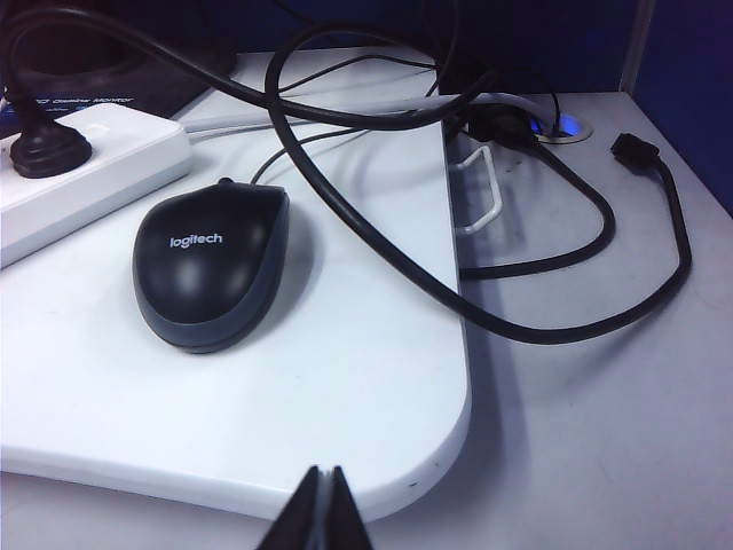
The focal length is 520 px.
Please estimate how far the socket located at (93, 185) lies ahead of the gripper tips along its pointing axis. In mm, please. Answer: It's 198 millimetres.
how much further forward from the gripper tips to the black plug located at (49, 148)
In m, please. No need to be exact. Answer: 0.20 metres or so.
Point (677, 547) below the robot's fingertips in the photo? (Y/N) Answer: Y.
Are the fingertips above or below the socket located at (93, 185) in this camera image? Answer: The fingertips appear below the socket located at (93, 185) in the camera image.
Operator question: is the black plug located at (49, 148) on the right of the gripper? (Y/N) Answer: N
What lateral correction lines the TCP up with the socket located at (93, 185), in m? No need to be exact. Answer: Should be 0.14 metres left.
